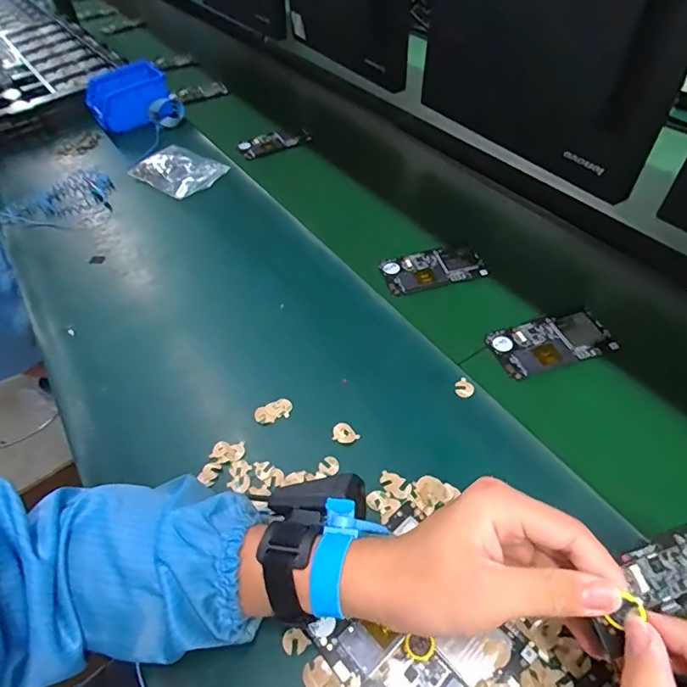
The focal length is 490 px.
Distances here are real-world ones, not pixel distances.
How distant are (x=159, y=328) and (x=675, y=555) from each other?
0.526 m

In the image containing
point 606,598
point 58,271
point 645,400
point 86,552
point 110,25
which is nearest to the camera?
point 606,598

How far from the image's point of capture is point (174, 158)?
0.765m

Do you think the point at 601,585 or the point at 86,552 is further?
the point at 86,552

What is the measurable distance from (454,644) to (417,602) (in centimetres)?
10.7

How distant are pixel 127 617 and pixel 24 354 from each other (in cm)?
95.0

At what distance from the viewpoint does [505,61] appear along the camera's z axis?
0.638m

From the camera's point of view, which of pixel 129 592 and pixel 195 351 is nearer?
pixel 129 592

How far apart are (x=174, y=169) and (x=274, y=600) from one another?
66.3 cm

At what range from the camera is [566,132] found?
59.9 centimetres

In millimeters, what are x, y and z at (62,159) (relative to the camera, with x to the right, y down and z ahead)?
(-486, -317, 841)

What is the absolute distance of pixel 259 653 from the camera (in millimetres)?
346

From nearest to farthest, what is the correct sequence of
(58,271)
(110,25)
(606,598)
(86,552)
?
(606,598) → (86,552) → (58,271) → (110,25)

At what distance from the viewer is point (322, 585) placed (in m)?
0.300

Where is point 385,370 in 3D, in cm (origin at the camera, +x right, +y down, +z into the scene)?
(4.3, 2.8, 50.2)

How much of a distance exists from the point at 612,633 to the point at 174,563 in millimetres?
250

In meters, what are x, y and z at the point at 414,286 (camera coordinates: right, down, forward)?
(0.085, -0.069, 0.585)

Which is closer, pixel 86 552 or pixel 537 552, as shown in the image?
pixel 537 552

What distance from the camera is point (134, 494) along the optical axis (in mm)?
365

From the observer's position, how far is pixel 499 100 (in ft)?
2.193

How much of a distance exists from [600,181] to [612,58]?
13.6 centimetres

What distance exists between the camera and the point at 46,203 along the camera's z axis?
736mm

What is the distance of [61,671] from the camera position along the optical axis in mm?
323
